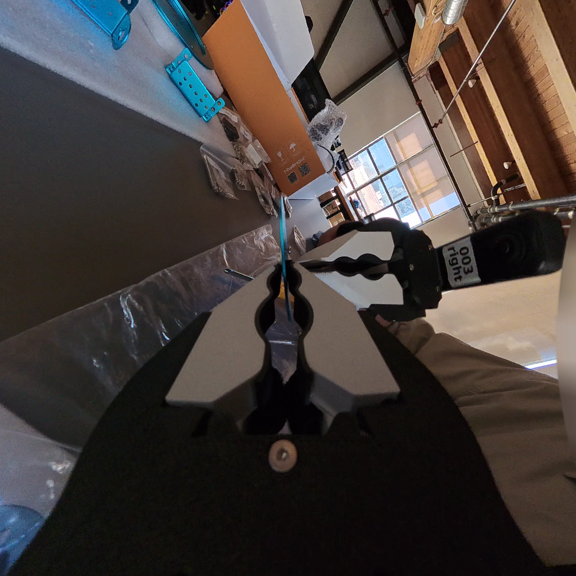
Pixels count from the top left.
The camera sees point column 440, row 388 at a depth of 7 centimeters.
A straight line from point column 440, row 388 to point column 16, row 254 would be 15 centimeters long.
Of point column 329, row 151 and point column 16, row 254, the one nearer the lens is point column 16, row 254.
The vector from point column 289, row 226 to point column 431, row 15 has a length of 543 centimeters.
Measured from the camera, point column 328, row 192 is 411 centimeters away.
Measured from the camera, point column 125, row 285 is 12 centimeters away.
From where the picture was taken, point column 431, row 15 is about 355 centimeters away.
